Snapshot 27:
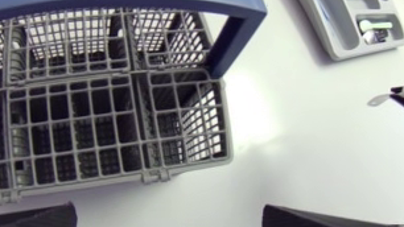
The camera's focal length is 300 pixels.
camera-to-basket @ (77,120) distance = 7.2 inches
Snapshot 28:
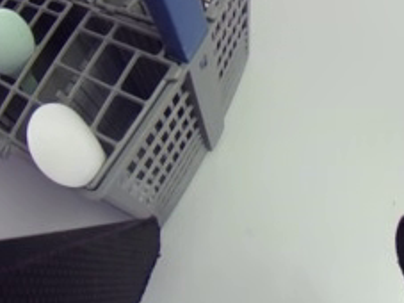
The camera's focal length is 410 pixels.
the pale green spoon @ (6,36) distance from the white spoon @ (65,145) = 2.5 inches
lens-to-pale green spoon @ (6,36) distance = 6.1 inches
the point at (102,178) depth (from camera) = 5.9 inches
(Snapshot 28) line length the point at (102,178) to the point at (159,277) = 4.9 inches
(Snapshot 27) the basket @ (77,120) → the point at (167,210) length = 6.4 inches
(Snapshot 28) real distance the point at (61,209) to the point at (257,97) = 6.4 inches
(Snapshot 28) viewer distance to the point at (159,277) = 10.0 inches
